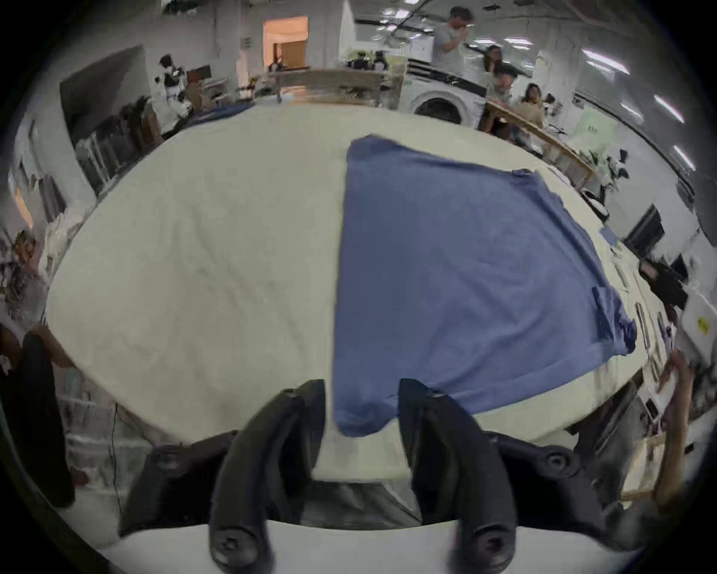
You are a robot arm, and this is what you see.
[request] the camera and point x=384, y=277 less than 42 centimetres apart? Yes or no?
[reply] yes
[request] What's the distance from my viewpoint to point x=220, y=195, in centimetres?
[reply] 26.1 centimetres
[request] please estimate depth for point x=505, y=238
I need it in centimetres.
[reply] 27.6 centimetres
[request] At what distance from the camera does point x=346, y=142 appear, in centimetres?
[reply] 39.5 centimetres
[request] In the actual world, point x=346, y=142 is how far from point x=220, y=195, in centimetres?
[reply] 28.7 centimetres
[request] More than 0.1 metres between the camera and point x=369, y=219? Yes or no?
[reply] yes
